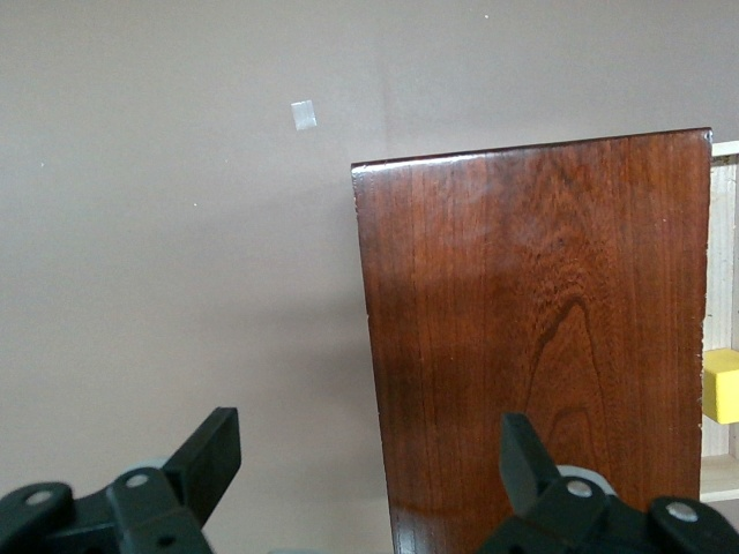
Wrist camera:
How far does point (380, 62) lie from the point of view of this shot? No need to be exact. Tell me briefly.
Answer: 50cm from the camera.
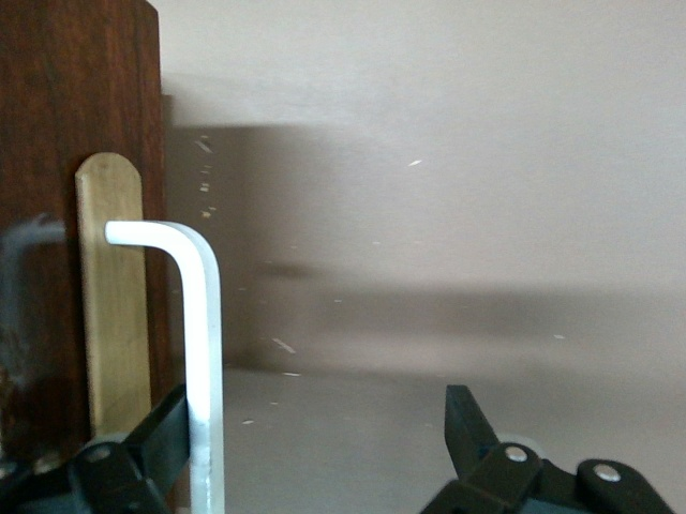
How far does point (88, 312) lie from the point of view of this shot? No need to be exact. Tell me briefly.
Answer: 14cm from the camera.
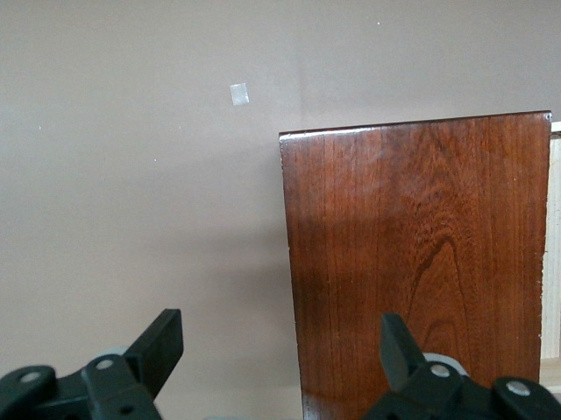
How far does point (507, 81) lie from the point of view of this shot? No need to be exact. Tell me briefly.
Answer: 51cm from the camera.
